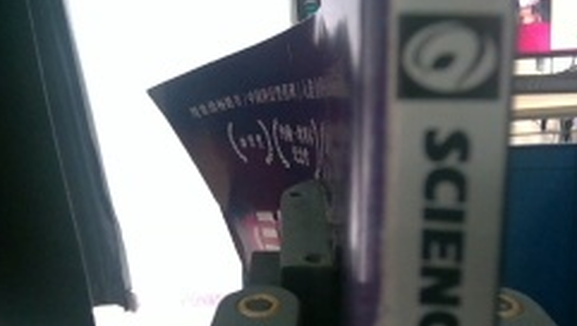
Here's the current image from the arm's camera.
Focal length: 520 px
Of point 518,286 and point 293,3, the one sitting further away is point 293,3.
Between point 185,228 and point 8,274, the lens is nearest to point 8,274.
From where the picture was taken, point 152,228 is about 1.86 m away.
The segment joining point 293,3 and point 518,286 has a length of 1.47 m.
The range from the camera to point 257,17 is 1.67 m.
